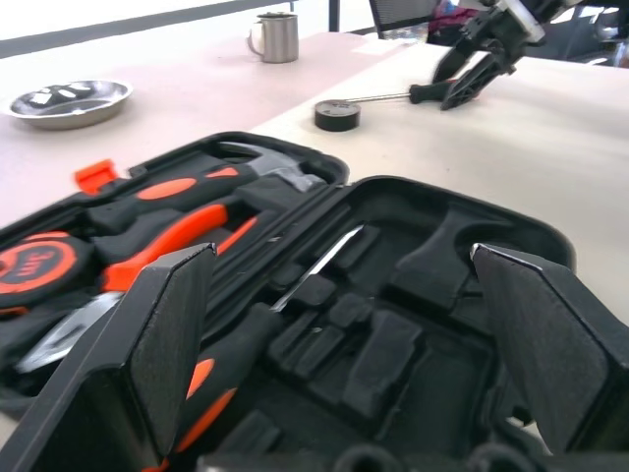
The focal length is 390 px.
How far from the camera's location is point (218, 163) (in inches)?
12.41

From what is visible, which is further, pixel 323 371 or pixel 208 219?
pixel 208 219

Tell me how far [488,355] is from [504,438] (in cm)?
4.8

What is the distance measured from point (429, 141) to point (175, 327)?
376mm

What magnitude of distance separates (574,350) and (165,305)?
0.234 feet

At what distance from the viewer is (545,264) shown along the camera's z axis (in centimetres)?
8.0

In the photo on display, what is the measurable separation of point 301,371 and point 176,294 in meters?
0.11

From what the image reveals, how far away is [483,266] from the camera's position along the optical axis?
0.328 ft

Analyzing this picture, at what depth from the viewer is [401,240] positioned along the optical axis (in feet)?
0.82

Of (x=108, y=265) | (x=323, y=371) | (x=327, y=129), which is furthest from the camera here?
(x=327, y=129)

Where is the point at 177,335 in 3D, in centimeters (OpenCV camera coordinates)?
(-2.7, 1.9, 7.7)

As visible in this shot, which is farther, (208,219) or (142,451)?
(208,219)

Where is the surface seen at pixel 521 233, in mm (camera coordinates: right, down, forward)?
(129, -2, 243)

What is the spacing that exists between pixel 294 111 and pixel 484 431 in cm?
40.9

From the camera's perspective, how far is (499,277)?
0.09 metres

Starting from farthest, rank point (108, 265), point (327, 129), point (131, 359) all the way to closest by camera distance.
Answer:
point (327, 129) > point (108, 265) > point (131, 359)

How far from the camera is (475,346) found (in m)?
0.19

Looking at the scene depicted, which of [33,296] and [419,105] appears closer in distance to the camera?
[33,296]

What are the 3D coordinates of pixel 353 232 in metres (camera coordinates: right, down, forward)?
(0.024, -0.003, 0.247)

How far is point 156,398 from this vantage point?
67 mm

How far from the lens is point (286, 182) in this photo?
0.29 meters

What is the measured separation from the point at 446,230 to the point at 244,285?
0.416 ft

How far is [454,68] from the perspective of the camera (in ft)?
1.62
